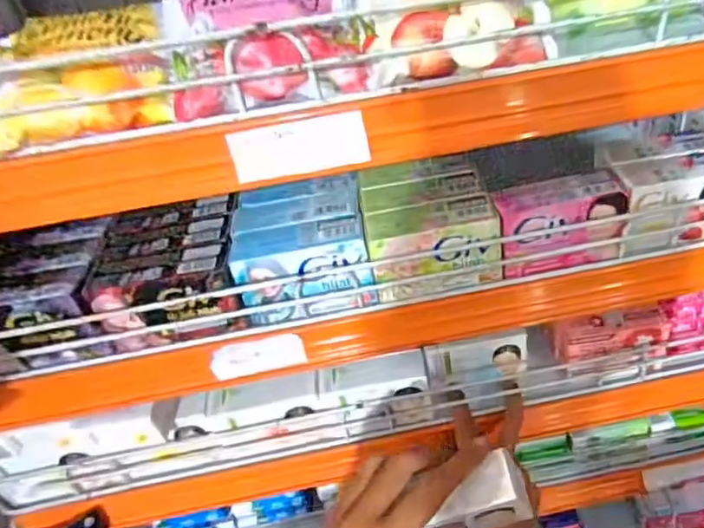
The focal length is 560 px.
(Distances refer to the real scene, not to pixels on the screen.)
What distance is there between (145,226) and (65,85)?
0.474 feet

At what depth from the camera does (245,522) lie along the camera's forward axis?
608 mm

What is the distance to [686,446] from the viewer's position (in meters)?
0.563

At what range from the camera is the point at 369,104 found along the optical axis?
316mm

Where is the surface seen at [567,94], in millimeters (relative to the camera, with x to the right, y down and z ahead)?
(121, -94, 305)

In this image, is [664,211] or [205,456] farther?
[205,456]

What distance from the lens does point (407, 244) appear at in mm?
379

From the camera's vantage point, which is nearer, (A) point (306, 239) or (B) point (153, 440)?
(A) point (306, 239)

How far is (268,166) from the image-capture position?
1.099ft

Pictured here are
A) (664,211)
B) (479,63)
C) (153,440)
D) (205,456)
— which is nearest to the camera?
(479,63)

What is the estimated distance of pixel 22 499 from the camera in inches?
20.29

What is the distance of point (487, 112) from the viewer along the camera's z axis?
12.26 inches

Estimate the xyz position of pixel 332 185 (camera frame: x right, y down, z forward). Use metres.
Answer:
(-0.012, -0.060, 0.447)

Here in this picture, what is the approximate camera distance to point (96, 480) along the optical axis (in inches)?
20.44

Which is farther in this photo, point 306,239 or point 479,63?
point 306,239

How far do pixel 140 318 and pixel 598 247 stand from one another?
0.324 metres

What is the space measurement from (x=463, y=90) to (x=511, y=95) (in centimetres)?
2.7

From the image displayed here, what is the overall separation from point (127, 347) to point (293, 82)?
8.84 inches

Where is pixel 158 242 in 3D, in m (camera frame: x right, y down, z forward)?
(-0.133, -0.014, 0.427)

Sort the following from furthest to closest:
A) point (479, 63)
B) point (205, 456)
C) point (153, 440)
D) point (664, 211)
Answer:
point (205, 456) > point (153, 440) > point (664, 211) > point (479, 63)

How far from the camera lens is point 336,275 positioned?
39.3 cm

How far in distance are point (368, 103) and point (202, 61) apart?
0.087 meters

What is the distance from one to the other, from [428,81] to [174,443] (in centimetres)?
36.5
